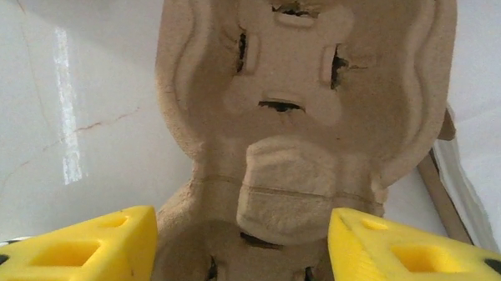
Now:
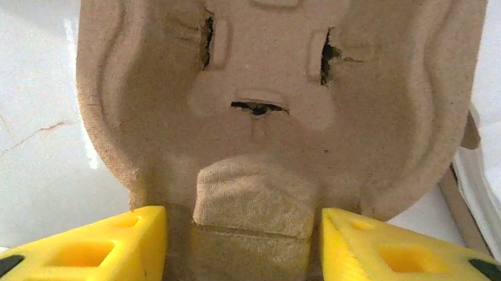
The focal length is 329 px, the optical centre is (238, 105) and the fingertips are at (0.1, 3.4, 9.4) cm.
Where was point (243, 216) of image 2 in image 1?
[284, 180]
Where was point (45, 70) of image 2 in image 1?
[87, 76]
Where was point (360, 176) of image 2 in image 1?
[368, 153]
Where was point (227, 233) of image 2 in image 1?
[271, 193]
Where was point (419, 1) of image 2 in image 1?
[409, 22]
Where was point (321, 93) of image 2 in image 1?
[331, 95]
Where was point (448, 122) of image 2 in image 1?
[433, 110]
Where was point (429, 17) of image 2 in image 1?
[417, 34]
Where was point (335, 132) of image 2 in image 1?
[343, 125]
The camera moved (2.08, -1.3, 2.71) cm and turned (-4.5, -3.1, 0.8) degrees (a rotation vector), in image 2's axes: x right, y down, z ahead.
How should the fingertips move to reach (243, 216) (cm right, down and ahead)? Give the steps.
Match in image 1: (284, 180)
Lens distortion: small
Corrected for the turn = (284, 180) rotated by (4.5, 3.1, -0.8) degrees = (302, 153)
Disparity in y = 153 - 216 = -63 px
Pixels from centre = 153 - 105 = 48 px
Depth = (focal length * move down - pixels from centre * move ahead) / disparity = (329 * (-1.3) - 48 * 2.71) / (-63) = (-427.7 - 130.08) / (-63) = -557.78 / (-63) = 8.9 cm
Right of the camera = (x - centre x) * depth / focal length = (243 - 238) * 8.9 / 329 = 0.1 cm
Down from the camera = (y - centre y) * depth / focal length = (216 - 105) * 8.9 / 329 = 3.0 cm
Offset = (right, down, depth) - fingertips = (0.1, 3.0, 8.9) - (0.1, 3.4, 9.4) = (0.0, -0.4, -0.5) cm
Between the fingers? yes
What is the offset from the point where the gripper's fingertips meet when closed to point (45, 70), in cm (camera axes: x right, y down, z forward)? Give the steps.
Match in image 1: (87, 76)
Lens distortion: small
Corrected for the turn = (87, 76) rotated by (4.5, 3.1, -0.8) degrees = (106, 53)
Disparity in x = 106 - 45 = 61 px
Pixels from centre = 106 - 238 = -132 px
Depth = (focal length * move right - pixels from centre * move ahead) / disparity = (329 * 2.08 - (-132) * 2.71) / 61 = (684.32 - (-357.72)) / 61 = 1042.04 / 61 = 17.1 cm
Right of the camera = (x - centre x) * depth / focal length = (45 - 238) * 17.1 / 329 = -10.0 cm
Down from the camera = (y - centre y) * depth / focal length = (70 - 105) * 17.1 / 329 = -1.8 cm
Offset = (right, down, depth) - fingertips = (-10.0, -1.8, 17.1) - (0.1, 3.4, 9.4) = (-10.1, -5.2, 7.7) cm
Between the fingers? no
